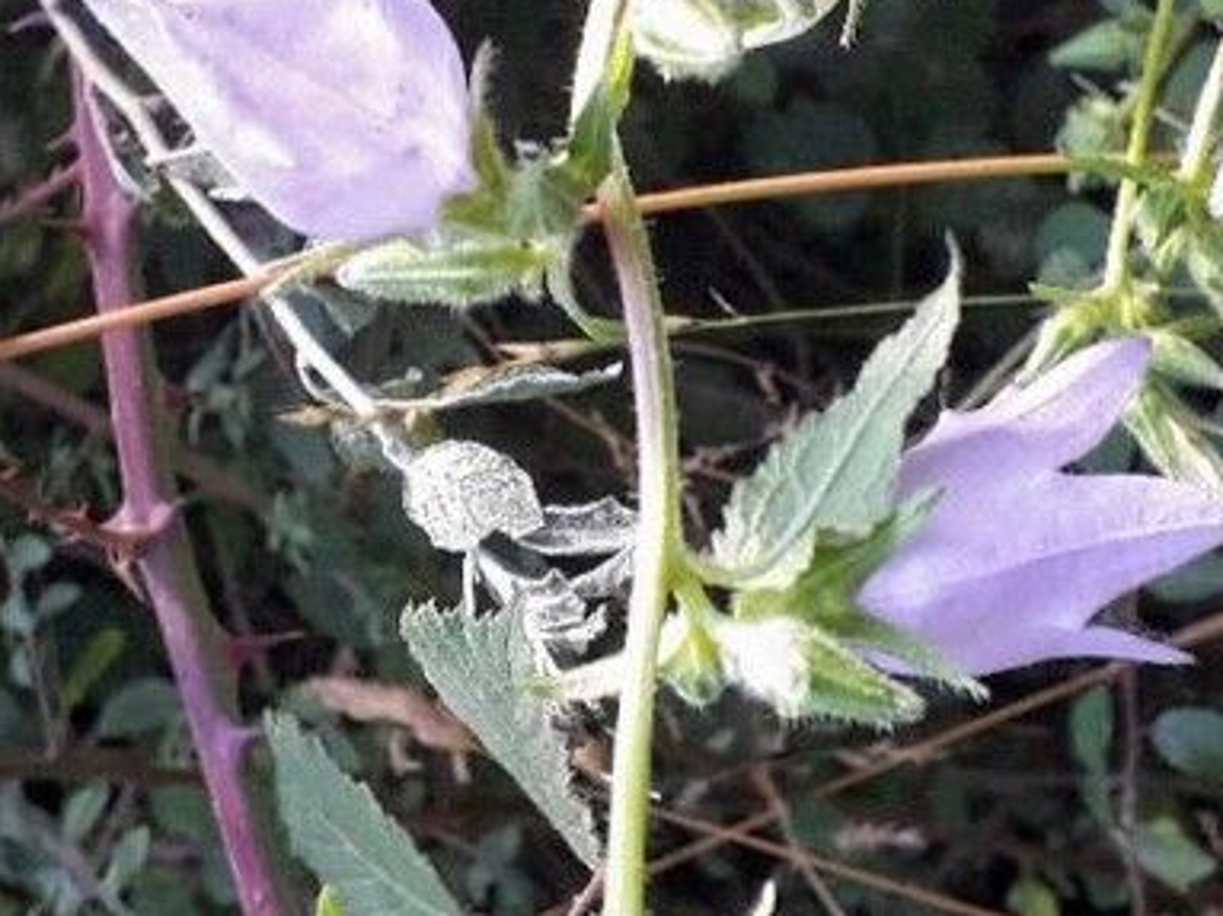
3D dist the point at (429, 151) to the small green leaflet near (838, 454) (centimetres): 4
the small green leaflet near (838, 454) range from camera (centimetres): 33
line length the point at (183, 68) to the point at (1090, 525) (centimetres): 8
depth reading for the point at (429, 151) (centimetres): 34
